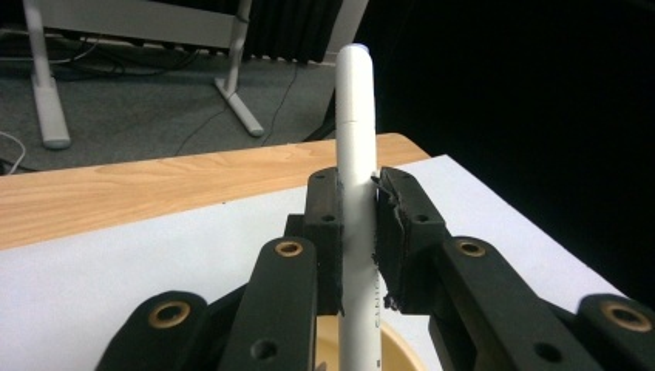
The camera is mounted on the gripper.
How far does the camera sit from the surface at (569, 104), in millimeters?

762 mm.

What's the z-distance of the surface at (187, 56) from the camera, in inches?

The depth is 76.8 in.

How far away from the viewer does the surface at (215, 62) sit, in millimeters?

Looks like 2005 mm.

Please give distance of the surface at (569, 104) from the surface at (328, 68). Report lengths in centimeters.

Best guess: 207.4 cm.

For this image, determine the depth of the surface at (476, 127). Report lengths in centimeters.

The surface at (476, 127) sits about 98.0 cm away.

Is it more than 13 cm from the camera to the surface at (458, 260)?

No.

